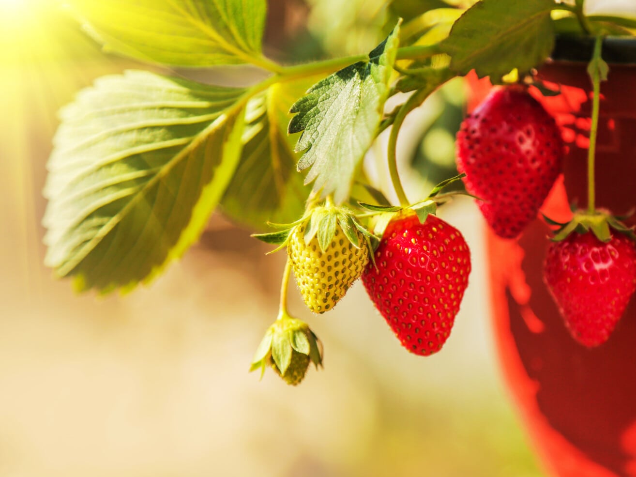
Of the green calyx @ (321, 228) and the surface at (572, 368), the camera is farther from the surface at (572, 368).
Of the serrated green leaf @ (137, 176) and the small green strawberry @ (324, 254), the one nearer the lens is the small green strawberry.
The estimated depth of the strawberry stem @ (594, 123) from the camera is 28.4 cm.
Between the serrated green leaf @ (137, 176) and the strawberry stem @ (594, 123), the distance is 12.8 cm.
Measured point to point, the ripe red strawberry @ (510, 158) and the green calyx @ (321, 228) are 6.3 cm apart.
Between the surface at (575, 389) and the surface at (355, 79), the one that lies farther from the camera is the surface at (575, 389).
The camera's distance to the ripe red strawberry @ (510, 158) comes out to 29.8 cm.
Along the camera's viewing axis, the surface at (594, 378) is 32.0 cm out.
